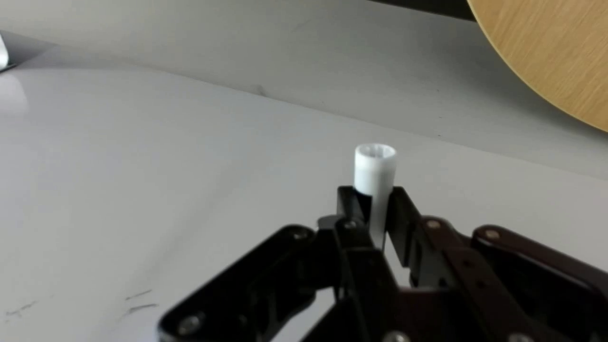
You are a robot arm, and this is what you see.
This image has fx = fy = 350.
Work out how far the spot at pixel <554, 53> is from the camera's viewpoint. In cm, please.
42.2 centimeters
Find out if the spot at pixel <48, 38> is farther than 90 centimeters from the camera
no
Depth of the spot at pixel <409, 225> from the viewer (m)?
0.135 meters
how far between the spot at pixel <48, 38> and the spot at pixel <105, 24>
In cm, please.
10.2 centimeters
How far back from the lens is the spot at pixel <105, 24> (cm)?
59.5 centimeters
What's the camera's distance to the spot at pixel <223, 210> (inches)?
10.7 inches
